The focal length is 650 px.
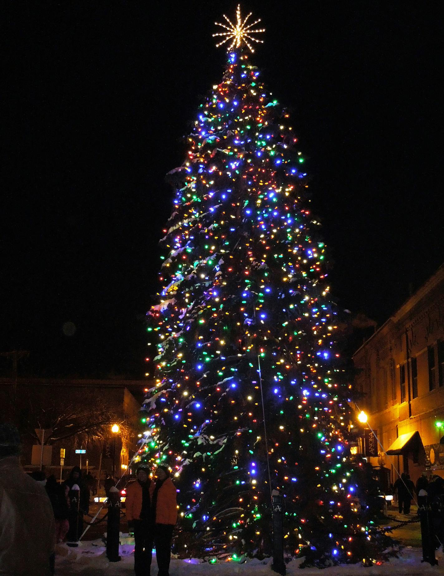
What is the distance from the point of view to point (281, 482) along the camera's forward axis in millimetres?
11438

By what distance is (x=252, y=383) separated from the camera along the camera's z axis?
1196 centimetres

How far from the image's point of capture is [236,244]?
42.0ft

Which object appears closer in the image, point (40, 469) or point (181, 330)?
point (181, 330)

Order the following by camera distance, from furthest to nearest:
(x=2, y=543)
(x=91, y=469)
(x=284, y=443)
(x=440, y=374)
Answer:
(x=91, y=469) → (x=440, y=374) → (x=284, y=443) → (x=2, y=543)

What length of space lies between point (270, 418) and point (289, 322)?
181cm

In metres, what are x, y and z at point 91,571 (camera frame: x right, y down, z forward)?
(-2.08, 4.51, 10.38)

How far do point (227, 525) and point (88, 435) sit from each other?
36.6 meters

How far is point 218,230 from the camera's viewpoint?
13.0 meters

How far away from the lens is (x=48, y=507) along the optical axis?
11.9 ft

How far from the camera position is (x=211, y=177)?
44.3 feet

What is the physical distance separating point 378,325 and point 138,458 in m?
33.7

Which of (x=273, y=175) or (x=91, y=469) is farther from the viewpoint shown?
(x=91, y=469)

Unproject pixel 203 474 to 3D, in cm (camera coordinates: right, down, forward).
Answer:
(-34, 340, 1188)

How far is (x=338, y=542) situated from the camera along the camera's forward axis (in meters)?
11.2

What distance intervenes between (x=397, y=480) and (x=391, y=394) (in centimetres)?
1380

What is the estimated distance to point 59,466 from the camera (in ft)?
155

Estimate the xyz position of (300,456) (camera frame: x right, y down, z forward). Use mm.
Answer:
(1404, 3015, 11633)

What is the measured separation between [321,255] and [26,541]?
10.5 meters

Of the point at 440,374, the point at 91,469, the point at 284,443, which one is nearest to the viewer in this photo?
the point at 284,443

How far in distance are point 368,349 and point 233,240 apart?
33.6 m

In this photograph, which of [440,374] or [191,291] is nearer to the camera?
[191,291]

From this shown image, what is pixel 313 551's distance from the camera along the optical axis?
11008mm
